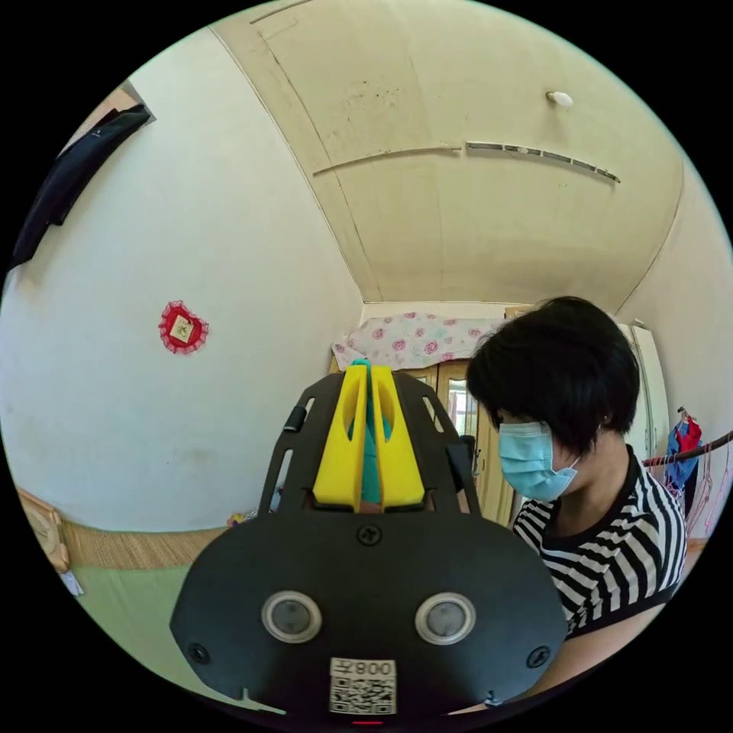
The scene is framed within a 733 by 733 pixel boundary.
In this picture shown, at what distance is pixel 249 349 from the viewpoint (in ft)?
4.442

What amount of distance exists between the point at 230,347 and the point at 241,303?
309mm

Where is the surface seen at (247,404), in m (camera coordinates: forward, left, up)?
(1.352, 0.860, -0.205)

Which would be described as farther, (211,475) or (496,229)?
(496,229)

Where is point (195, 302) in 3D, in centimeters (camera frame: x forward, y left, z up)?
(93.1, 98.1, 40.6)

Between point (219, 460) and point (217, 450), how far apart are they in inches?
2.95

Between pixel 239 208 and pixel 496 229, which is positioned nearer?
pixel 239 208

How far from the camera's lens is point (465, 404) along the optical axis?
2.106m

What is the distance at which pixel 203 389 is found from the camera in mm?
1027

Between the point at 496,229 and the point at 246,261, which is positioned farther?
the point at 496,229

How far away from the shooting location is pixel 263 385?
1499 millimetres

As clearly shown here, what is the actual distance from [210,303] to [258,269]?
480 mm

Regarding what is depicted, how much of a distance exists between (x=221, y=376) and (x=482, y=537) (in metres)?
1.457

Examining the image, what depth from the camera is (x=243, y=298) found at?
1254mm

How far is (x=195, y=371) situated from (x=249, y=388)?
437mm

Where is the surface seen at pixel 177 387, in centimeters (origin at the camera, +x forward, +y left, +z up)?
(86.3, 102.2, -6.7)

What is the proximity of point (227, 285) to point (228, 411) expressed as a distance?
803 mm

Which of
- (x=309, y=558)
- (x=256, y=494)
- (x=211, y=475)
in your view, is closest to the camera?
(x=309, y=558)

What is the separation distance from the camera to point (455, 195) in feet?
5.013

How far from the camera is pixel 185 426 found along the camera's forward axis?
2.956 feet

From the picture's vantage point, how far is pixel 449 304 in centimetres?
302.5

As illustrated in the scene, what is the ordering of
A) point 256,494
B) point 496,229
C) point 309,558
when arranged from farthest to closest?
point 496,229, point 256,494, point 309,558

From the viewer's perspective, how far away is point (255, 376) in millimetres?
1420
